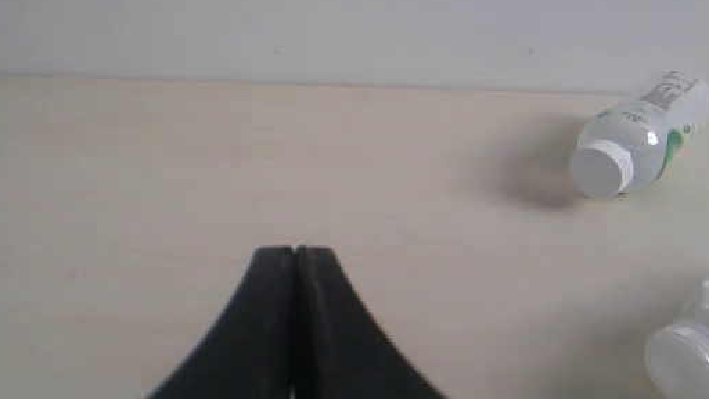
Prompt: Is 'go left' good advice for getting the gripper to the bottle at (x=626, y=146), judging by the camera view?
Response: No.

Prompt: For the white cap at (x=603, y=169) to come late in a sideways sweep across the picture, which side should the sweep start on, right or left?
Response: Left.

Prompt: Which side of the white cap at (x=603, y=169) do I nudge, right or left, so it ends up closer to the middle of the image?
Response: Right.

